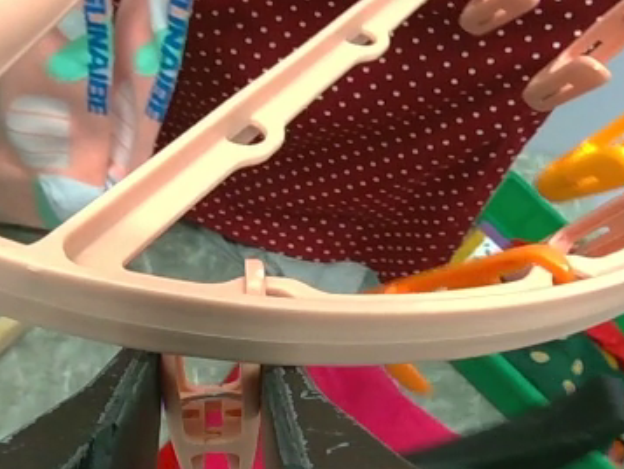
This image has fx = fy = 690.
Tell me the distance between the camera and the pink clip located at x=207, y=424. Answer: 129mm
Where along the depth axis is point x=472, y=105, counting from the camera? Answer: 478mm
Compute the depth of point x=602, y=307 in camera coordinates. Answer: 144mm
